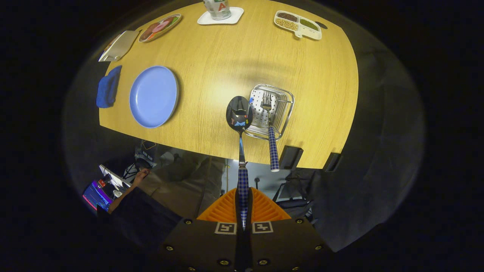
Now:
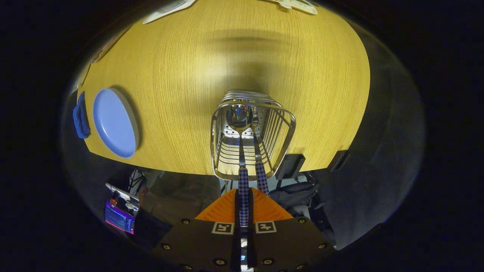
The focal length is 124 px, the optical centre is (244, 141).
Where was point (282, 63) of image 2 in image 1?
[291, 78]
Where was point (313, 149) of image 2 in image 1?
[310, 145]
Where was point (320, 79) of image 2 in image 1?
[315, 90]
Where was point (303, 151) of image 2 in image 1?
[302, 145]
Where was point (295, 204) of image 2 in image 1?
hidden
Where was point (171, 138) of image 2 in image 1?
[202, 117]
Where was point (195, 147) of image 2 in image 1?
[218, 128]
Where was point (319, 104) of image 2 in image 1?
[314, 108]
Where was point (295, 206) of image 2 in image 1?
hidden
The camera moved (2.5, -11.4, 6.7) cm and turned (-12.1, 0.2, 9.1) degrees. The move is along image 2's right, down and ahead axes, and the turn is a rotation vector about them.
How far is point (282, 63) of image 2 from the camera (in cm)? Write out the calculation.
Match in image 1: (291, 78)
Lens distortion: too large to triangulate
Depth ≈ 16.1 cm
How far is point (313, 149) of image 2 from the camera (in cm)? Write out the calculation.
Match in image 1: (310, 145)
Lens distortion: too large to triangulate
Depth ≈ 27.6 cm
